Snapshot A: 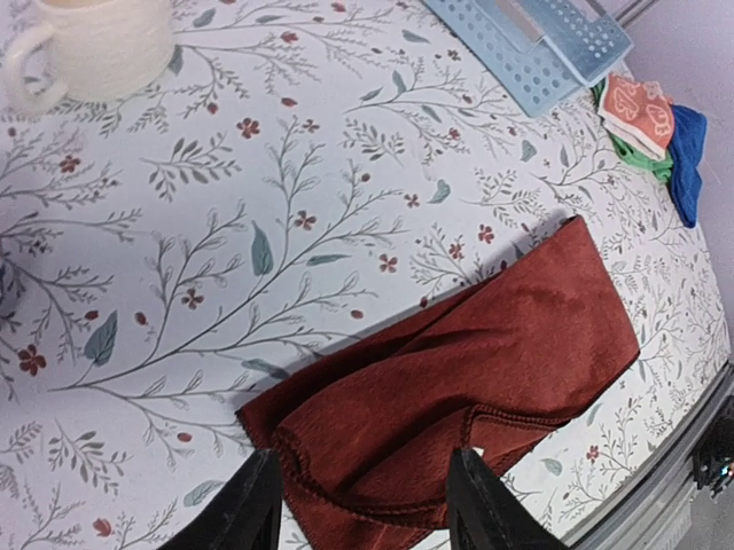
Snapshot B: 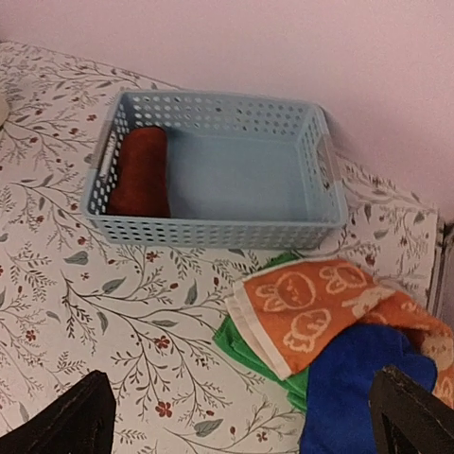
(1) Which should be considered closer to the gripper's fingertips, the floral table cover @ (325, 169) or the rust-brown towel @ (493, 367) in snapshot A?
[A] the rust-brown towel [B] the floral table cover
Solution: [A] the rust-brown towel
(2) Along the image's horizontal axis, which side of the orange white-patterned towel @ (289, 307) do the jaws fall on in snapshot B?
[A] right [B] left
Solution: [B] left
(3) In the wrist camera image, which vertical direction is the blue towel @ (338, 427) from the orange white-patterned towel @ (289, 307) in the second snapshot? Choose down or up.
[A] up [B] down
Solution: [B] down
